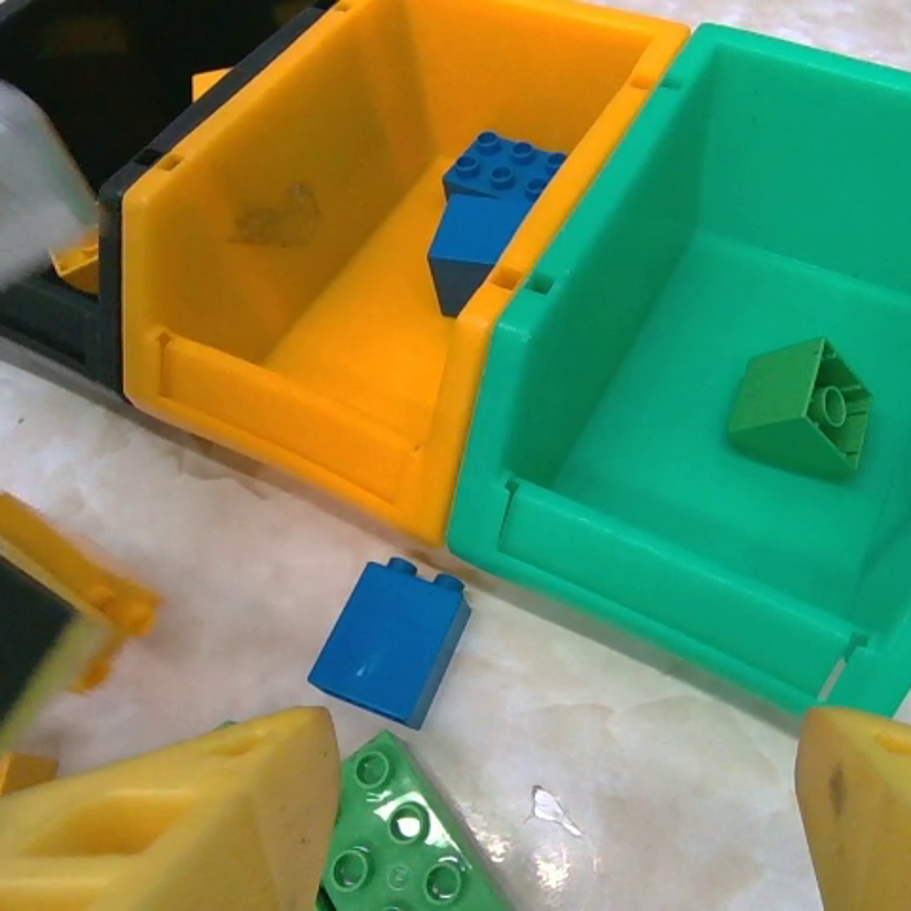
Operator: If a vertical crop line were drawn between the green brick at (801,409) and the blue brick at (388,650), which side, right or left, should you keep to retain the green brick at (801,409)?
Robot: Right.
Operator: If someone said the blue brick at (388,650) is to the right of the green brick at (801,409) in this photo, would they be right?
Robot: No.
Operator: Suppose the orange-yellow bin at (287,333) moved straight down the image without any sideways drift. Would it end up in the right half of the frame?
Robot: No.
Operator: Suppose the orange-yellow bin at (287,333) moved straight down the image without any sideways drift. Would it end up in the right half of the frame?
Robot: No.
Operator: Which way should the camera pan to push the green container at (798,194) out of the frame as quickly as possible: left or right?
Robot: Left.
